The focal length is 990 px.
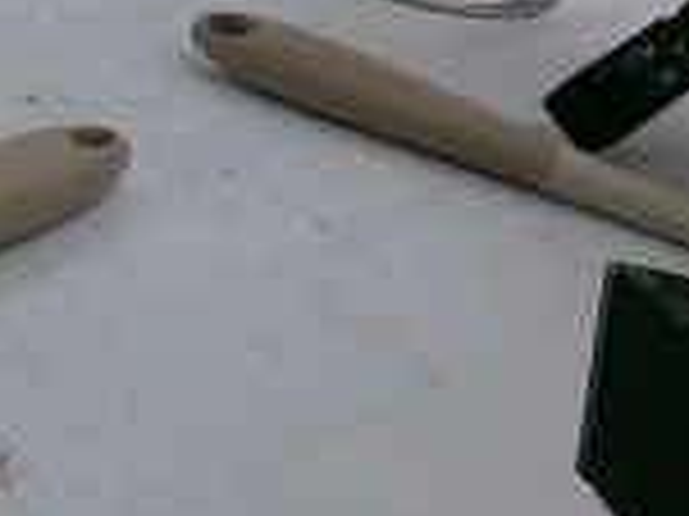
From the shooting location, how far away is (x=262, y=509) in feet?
0.588

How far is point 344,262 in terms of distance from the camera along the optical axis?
25.6 cm

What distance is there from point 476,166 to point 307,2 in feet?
0.421

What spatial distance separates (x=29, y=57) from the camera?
0.295 meters

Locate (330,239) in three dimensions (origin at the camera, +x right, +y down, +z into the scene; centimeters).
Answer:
(-0.4, -0.5, 26.3)

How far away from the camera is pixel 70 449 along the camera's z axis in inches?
6.88

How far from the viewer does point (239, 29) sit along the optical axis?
1.028ft

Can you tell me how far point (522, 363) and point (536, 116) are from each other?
152 mm

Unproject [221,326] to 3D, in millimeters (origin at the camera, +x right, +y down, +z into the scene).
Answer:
(-28, 15, 219)

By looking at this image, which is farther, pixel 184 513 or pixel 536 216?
pixel 536 216

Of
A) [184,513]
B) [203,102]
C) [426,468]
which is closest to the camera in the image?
[184,513]

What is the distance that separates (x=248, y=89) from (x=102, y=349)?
0.145m

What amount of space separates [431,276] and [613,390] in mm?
155

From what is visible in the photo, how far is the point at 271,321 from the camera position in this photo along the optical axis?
0.226 metres

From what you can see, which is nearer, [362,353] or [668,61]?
[362,353]

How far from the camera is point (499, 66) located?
40.5 cm

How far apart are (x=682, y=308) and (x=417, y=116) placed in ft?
0.716

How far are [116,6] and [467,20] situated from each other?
0.163 meters

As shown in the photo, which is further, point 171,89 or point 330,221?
point 171,89

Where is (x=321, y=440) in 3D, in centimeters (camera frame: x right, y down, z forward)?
(-0.5, 3.6, 19.9)

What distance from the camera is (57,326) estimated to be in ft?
0.659

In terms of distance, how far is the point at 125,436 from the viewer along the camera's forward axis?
0.597 ft

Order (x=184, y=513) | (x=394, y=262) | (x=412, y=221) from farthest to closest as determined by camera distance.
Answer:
(x=412, y=221), (x=394, y=262), (x=184, y=513)
